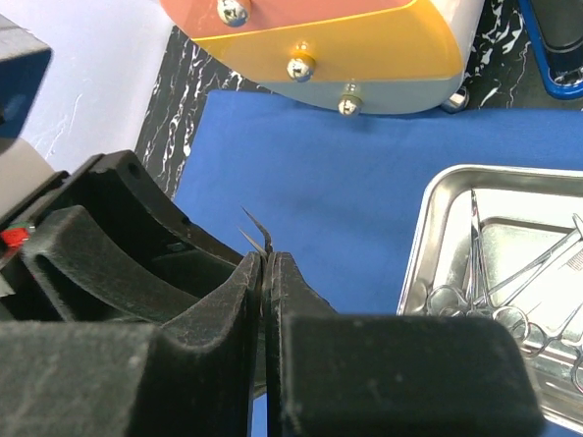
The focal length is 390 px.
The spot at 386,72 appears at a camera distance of 0.29 metres.
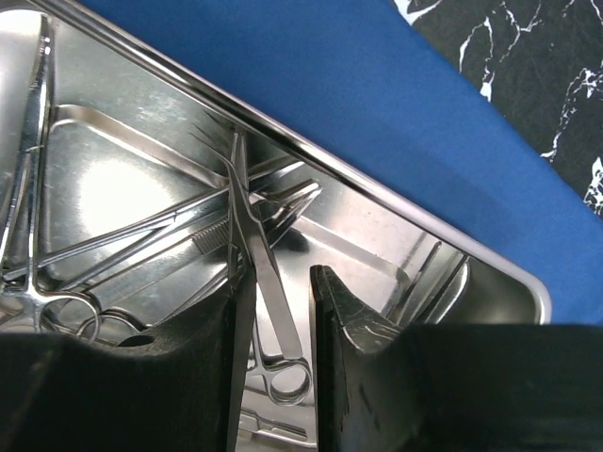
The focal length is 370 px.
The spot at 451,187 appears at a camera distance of 0.16 metres.
